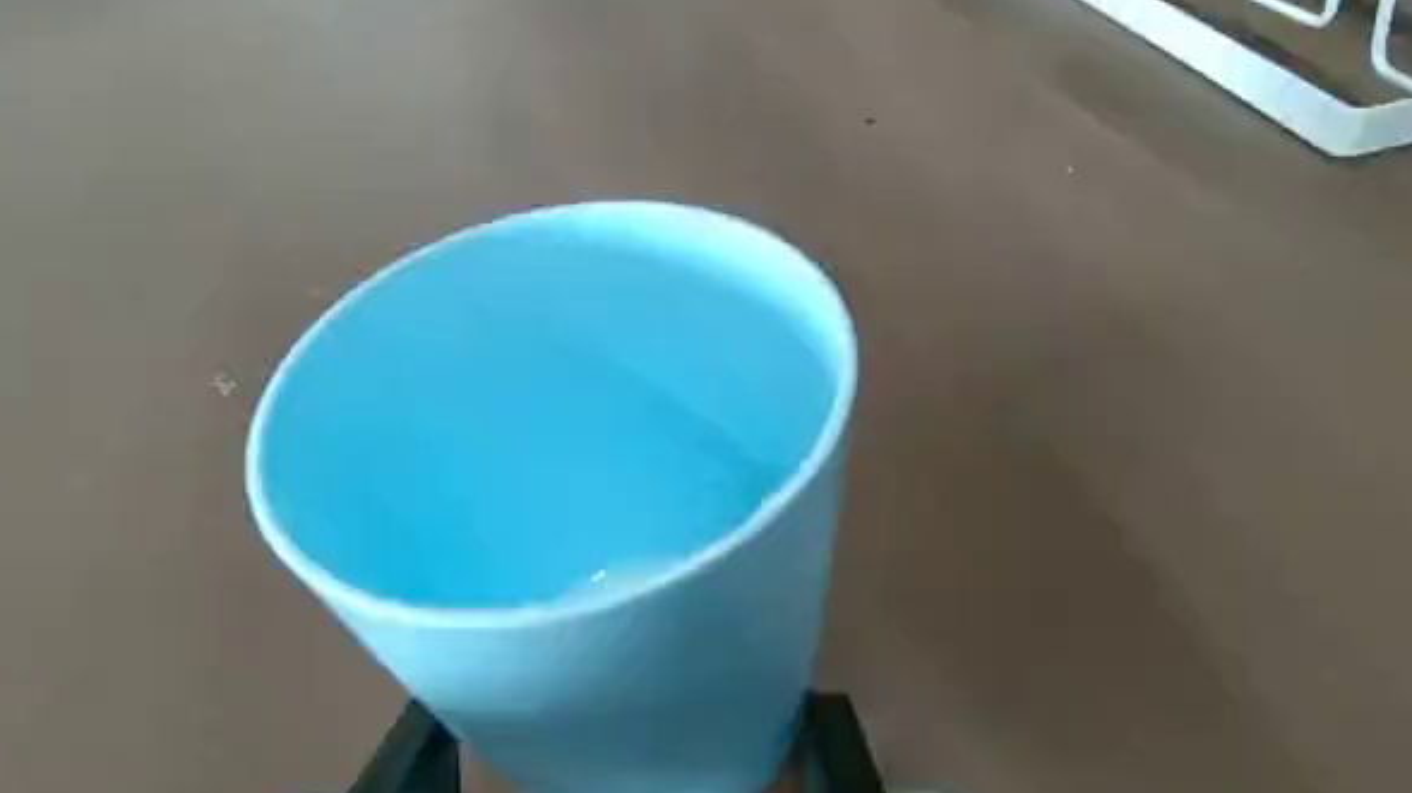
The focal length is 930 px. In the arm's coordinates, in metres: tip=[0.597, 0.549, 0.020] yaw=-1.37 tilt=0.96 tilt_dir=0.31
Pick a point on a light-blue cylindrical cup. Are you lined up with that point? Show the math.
Light-blue cylindrical cup: at (548, 457)
Where the gripper would land if lowered vertically: (650, 763)
Gap right in the picture ≈ -0.008 m
Gap up in the picture ≈ 0.026 m
Picture right, in the arm's axes = (cos(yaw), sin(yaw)) = (cos(-1.37), sin(-1.37)) = (0.199, -0.980)
Picture up, in the arm's axes = (-sin(yaw), cos(yaw)) = (0.980, 0.199)
Move = gap right · picture right + gap up · picture up = -0.008 · (0.199, -0.980) + 0.026 · (0.980, 0.199) = (0.024, 0.013) m
New position = tip + move = (0.597, 0.549) + (0.024, 0.013) = (0.621, 0.562) m
Length of the move = √(0.024² + 0.013²) = 0.027 m
Lined up (within 0.02 m)? 0.027 ≥ 0.02, so no
